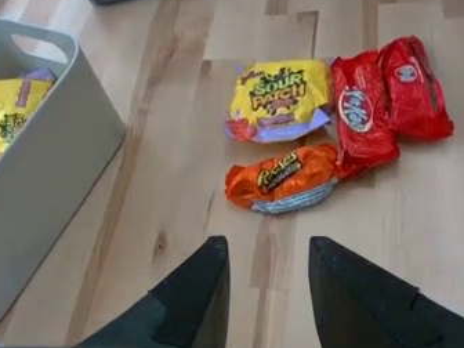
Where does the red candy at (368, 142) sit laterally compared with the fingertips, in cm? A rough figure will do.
7 centimeters to the right
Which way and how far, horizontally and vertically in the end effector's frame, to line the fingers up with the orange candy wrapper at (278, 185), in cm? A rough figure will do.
2 centimeters to the right / 4 centimeters down
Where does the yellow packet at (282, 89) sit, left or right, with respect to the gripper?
right
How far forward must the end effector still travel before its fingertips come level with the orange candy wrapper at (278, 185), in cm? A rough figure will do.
15 centimeters
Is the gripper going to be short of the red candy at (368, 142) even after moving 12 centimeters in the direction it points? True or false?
true
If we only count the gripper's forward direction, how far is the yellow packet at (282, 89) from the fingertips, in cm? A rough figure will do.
21 centimeters
